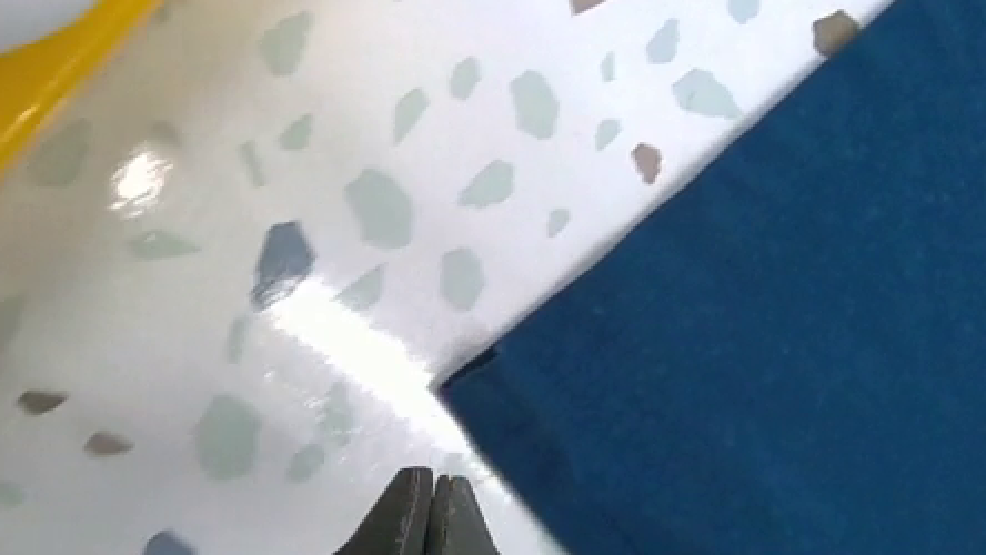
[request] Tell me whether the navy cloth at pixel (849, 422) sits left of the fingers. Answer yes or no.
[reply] no
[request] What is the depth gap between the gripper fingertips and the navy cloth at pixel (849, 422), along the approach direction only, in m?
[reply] approx. 0.079 m
